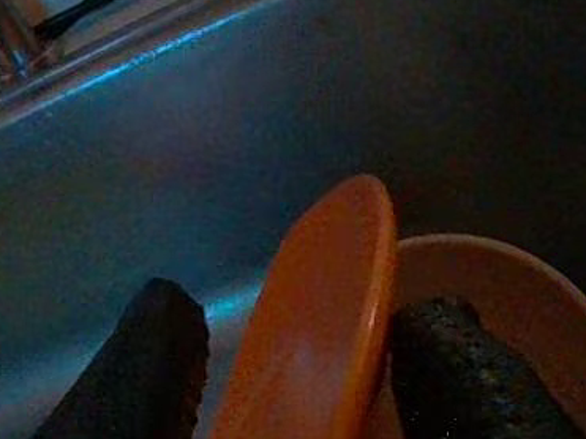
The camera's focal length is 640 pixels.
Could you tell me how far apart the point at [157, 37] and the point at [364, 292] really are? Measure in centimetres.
25.8 centimetres
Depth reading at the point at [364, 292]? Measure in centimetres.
10.2 centimetres
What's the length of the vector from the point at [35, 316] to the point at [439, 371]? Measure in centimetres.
34.9 centimetres
